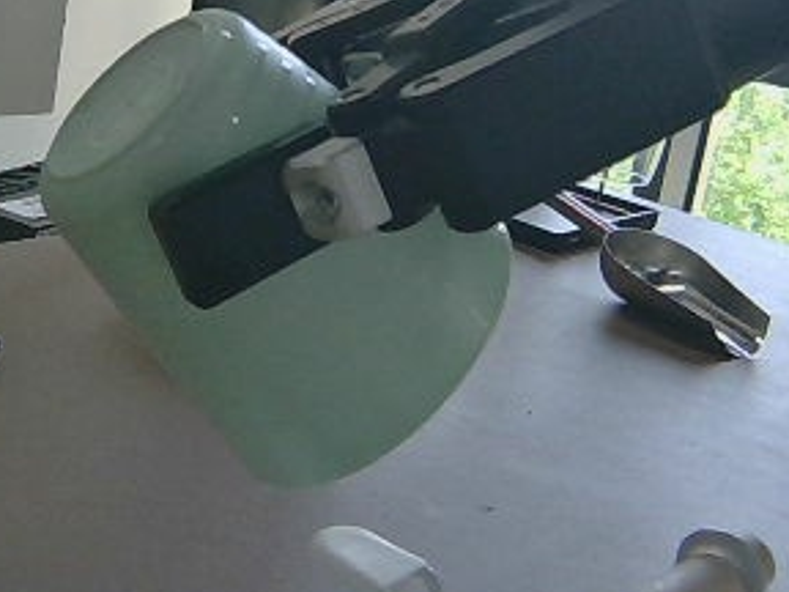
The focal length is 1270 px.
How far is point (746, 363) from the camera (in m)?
0.941
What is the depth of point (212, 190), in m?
0.263
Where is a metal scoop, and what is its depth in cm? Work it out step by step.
Location: (653, 269)
Edges: (607, 238), (761, 347)
Size in the image = √((761 - 607)² + (347 - 238)²) = 189 px
Actual size ≈ 15.5 cm
Depth = focal length × actual size / size in the image = 1270 × 15.5 / 189 = 104.2 cm
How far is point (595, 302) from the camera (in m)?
1.038
